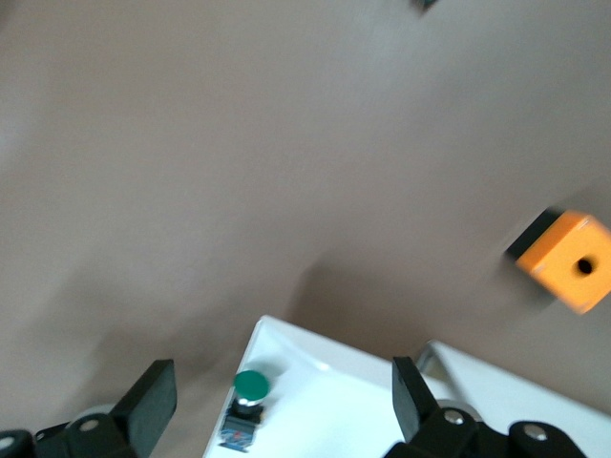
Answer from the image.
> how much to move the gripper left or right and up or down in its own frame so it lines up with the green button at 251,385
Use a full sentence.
In the gripper's frame, pointing the fingers straight at the green button at 251,385 calls for a shift of 44 mm to the left and 119 mm down.
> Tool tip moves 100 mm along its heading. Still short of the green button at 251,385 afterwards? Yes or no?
yes
